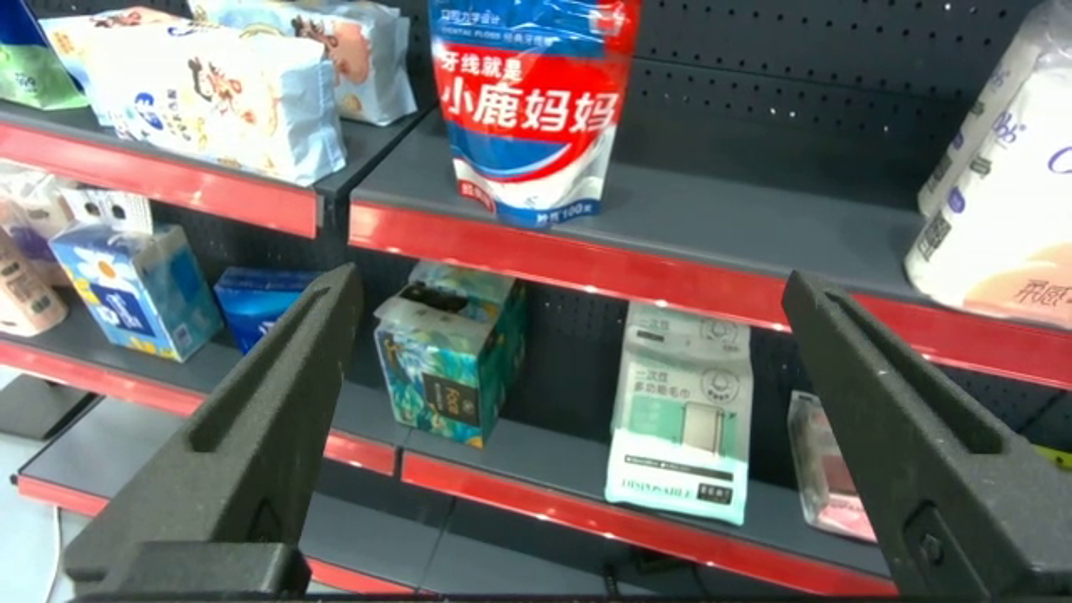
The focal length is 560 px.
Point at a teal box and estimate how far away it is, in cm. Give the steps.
Position in the image: (131, 270)
Edges: (108, 227), (189, 356)
Apparent size = √((189 − 108)² + (356 − 227)²) = 152 px
Physical size ≈ 20.0 cm
Distance from the camera = focal length × physical size ÷ apparent size = 560 × 20.0 ÷ 152 = 73.7 cm
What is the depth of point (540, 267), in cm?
44.8
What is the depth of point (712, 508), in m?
0.664
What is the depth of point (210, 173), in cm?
48.2
